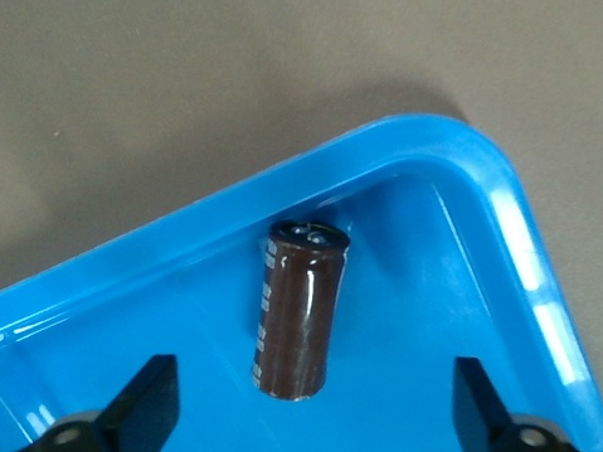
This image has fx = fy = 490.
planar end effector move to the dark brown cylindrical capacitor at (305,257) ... Left: 0.1 inches, up: 1.7 inches
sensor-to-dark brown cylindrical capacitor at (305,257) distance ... 6.5 inches
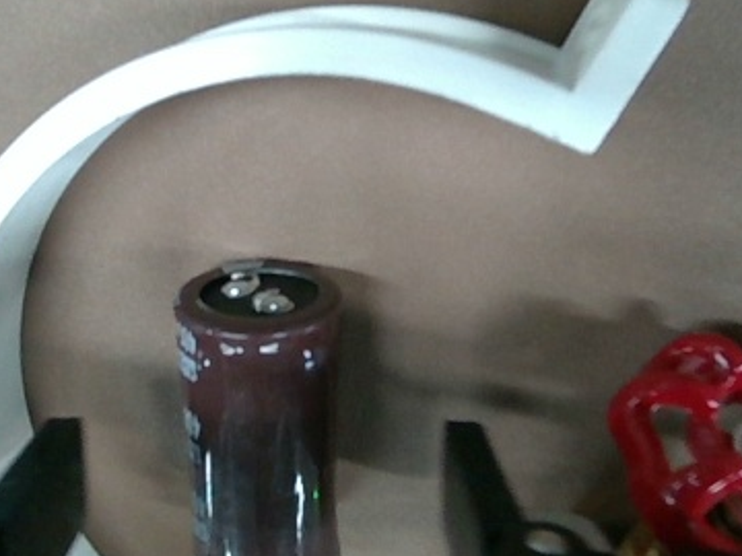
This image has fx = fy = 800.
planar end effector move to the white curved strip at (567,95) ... Right: 1.9 inches, up: 3.1 inches
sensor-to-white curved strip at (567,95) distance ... 4.5 inches
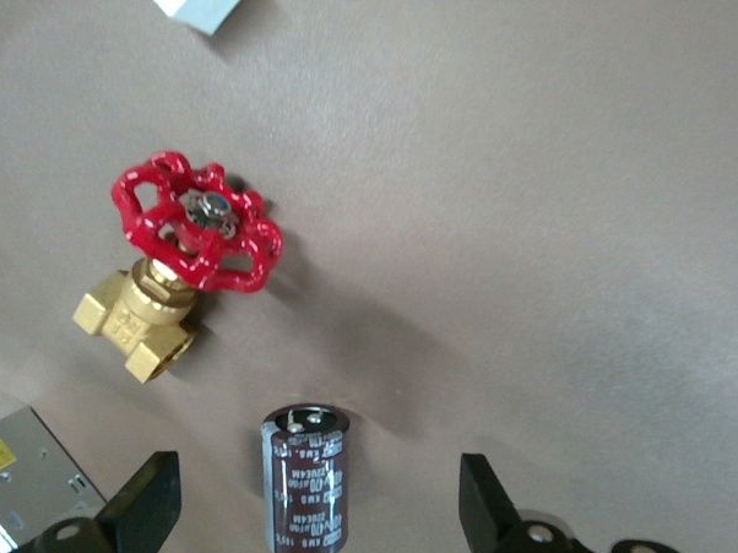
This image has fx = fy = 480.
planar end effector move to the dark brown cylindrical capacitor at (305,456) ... Left: 0.2 inches, up: 0.5 inches
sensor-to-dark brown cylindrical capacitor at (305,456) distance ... 6.1 inches
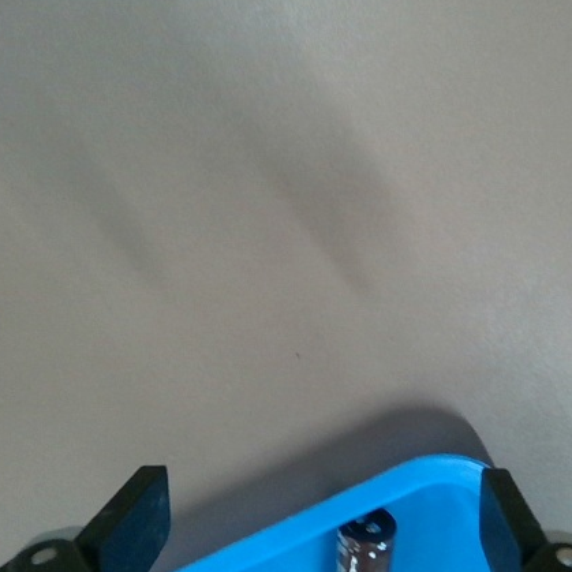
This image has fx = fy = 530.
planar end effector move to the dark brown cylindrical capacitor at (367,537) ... Right: 0.6 inches, down: 2.5 inches
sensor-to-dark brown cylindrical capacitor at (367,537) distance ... 10.1 inches
